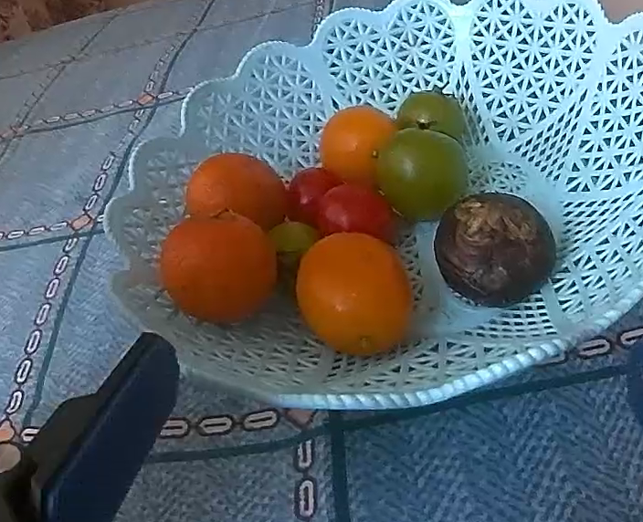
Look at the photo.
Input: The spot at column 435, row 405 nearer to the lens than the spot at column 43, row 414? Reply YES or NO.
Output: YES
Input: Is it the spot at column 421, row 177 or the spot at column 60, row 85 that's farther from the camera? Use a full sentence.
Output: Out of the spot at column 421, row 177 and the spot at column 60, row 85, the one further from the camera is the spot at column 60, row 85.
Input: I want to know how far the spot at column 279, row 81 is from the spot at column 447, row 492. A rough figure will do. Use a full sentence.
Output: The distance from the spot at column 279, row 81 to the spot at column 447, row 492 is 0.20 metres.
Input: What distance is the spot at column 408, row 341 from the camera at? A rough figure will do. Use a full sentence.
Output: Measured from the camera, the spot at column 408, row 341 is 0.18 metres away.
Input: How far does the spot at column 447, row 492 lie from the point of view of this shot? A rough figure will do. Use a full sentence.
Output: The range from the camera to the spot at column 447, row 492 is 0.14 metres.
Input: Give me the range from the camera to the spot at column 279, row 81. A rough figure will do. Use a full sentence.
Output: The z-distance from the camera to the spot at column 279, row 81 is 0.26 metres.
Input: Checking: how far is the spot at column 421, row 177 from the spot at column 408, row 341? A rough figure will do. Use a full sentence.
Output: distance from the spot at column 421, row 177 to the spot at column 408, row 341 is roughly 0.06 metres
